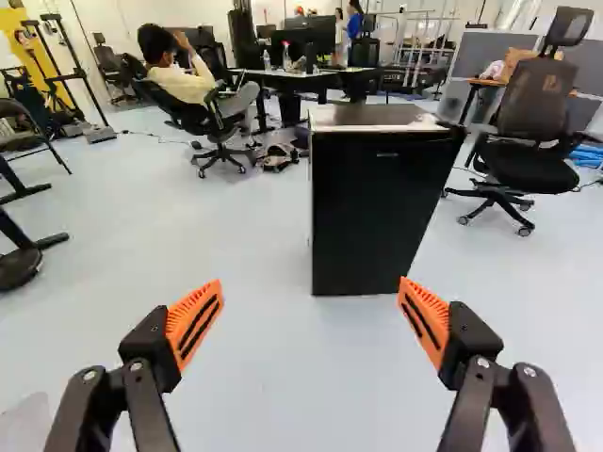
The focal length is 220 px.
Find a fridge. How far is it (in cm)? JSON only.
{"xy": [377, 212], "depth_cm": 84.0}
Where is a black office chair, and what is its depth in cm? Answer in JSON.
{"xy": [533, 133], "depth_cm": 140.7}
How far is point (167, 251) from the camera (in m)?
1.406
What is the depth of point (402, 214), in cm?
85.1
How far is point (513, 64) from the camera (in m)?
2.211
